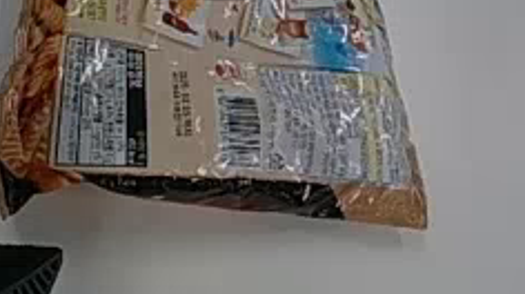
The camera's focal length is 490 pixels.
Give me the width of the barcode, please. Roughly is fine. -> about 2cm
